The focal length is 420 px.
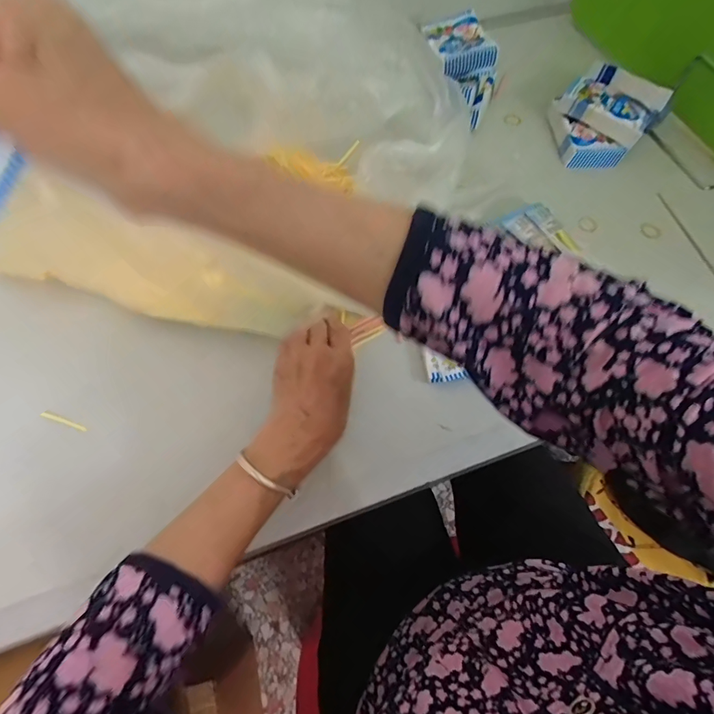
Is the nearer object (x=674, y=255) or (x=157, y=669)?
(x=157, y=669)

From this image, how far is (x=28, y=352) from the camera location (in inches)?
16.50

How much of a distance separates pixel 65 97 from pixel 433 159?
35.6 centimetres

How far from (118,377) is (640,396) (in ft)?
1.40

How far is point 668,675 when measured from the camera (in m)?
0.20

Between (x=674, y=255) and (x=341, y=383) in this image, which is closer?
(x=341, y=383)

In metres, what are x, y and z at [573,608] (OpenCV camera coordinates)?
(0.142, 0.166, 0.276)

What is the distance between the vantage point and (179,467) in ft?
1.25

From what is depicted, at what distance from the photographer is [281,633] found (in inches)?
29.90

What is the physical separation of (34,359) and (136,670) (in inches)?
13.19

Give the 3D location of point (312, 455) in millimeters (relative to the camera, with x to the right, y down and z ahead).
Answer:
(-33, 72, 308)

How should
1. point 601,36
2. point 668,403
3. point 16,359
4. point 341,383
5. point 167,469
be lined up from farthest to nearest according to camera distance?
point 601,36, point 16,359, point 167,469, point 341,383, point 668,403

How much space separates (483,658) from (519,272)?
264 millimetres

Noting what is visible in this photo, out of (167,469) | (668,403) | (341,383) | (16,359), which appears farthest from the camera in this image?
(16,359)

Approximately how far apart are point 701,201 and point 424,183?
1.171ft

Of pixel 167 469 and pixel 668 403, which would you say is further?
pixel 167 469

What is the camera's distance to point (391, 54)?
416 millimetres

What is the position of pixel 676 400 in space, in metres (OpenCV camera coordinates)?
(0.134, 0.018, 0.176)

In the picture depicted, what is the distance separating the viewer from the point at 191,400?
41.1 cm

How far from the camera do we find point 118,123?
0.521 ft

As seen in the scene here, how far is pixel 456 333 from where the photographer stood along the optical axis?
0.678 ft

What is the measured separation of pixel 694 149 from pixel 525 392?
551 millimetres

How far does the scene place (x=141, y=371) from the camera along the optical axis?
1.380 feet
